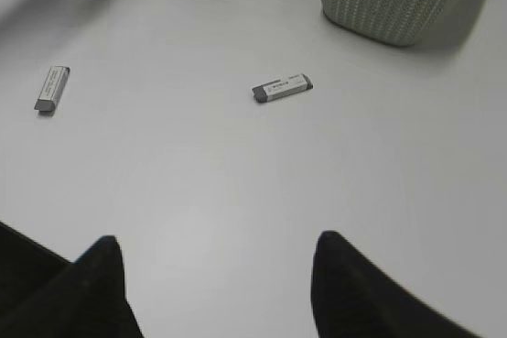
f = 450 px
Prompt: Which half of a non-mirrored copy of this photo contains the basket at (392, 7), right or left?
Response: right

Prompt: Which way should the wrist camera pan, left or right, to push the basket at (392, 7) out of the image soonest?
Response: left

Prompt: Seen from the wrist camera, if the arm fetches the eraser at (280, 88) and brings it back to the gripper's starting point, is the trip out a move to the left?
Response: no

